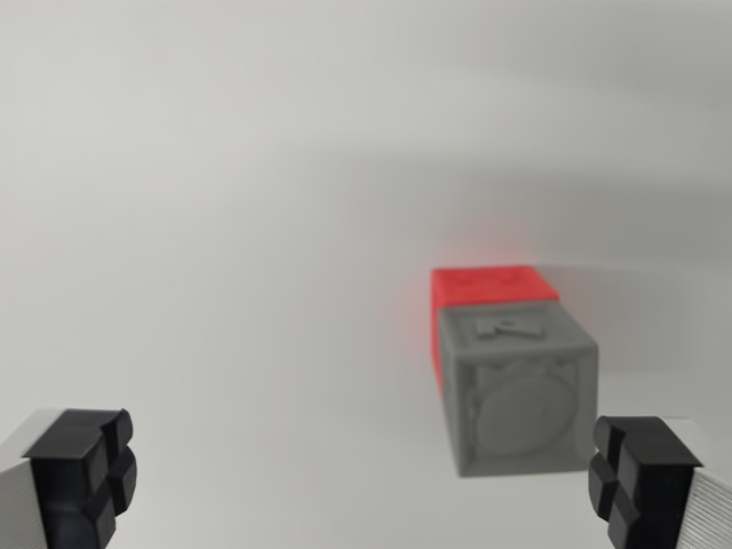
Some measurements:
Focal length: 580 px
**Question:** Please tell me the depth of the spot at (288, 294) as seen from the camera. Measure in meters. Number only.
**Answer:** 0.318

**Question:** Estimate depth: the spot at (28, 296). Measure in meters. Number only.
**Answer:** 0.318

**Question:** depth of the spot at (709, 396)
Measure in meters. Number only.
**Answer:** 0.333

